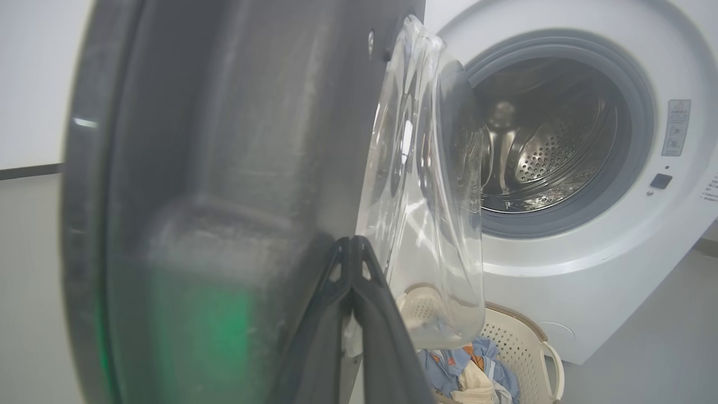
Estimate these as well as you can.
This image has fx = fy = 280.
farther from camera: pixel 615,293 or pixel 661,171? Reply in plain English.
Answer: For pixel 615,293 versus pixel 661,171, the deeper object is pixel 615,293.
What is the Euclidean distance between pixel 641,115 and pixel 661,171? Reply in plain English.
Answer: The Euclidean distance from pixel 641,115 to pixel 661,171 measures 9.3 centimetres.
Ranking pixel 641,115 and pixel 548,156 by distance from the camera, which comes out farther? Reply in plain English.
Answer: Of pixel 641,115 and pixel 548,156, the more distant from the viewpoint is pixel 548,156.
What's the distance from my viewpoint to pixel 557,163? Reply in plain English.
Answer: From the viewpoint of this photo, pixel 557,163 is 45.0 centimetres away.
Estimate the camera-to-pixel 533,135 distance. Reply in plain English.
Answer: Pixel 533,135 has a depth from the camera of 44.4 centimetres.
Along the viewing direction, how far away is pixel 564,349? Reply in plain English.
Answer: Seen from the camera, pixel 564,349 lies at a depth of 56.4 centimetres.
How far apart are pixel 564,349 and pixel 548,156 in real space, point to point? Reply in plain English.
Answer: The vector from pixel 564,349 to pixel 548,156 has a length of 41.4 centimetres.
